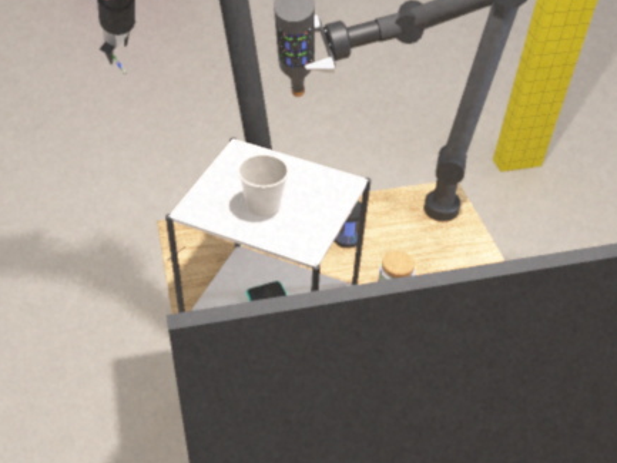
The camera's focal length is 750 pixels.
### Find the distance between the cup located at (x=262, y=174) and the camera.
130cm from the camera.

### How far do you reckon the surface at (x=441, y=165) is from the cup located at (x=262, y=174)?
Roughly 48cm in a straight line.

### Please tell me the depth of the surface at (x=319, y=403) as seen from the camera.
Its depth is about 93cm.

### Tell me the distance from the camera to the surface at (x=441, y=165).
About 162cm from the camera.

### Camera-to-surface at (x=311, y=251) range?
Approximately 122cm.

